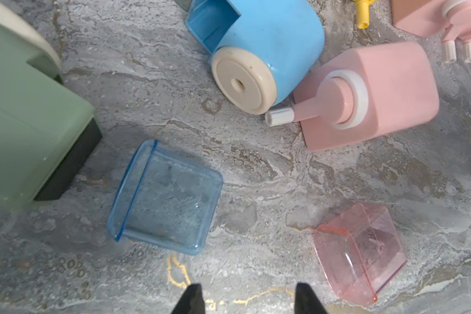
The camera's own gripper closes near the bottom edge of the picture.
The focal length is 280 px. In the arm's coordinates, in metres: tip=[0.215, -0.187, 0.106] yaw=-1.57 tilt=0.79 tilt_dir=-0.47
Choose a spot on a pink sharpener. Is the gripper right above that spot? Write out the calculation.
Pink sharpener: at (375, 96)
Going straight down, the gripper lands at: (188, 256)
Error right in the picture ~ 0.086 m
Error up in the picture ~ 0.088 m
Picture right, in the arm's axes = (cos(yaw), sin(yaw)) = (cos(-1.57), sin(-1.57)) = (0.001, -1.000)
Picture up, in the arm's axes = (-sin(yaw), cos(yaw)) = (1.000, 0.001)
Move = error right * picture right + error up * picture up = 0.086 * (0.001, -1.000) + 0.088 * (1.000, 0.001) = (0.088, -0.086) m
Target = tip + move = (0.215, -0.187) + (0.088, -0.086) = (0.303, -0.273) m
Length of the move = sqrt(0.088**2 + (-0.086)**2) = 0.123 m
Lined up (within 0.02 m)? 0.123 >= 0.02, so no
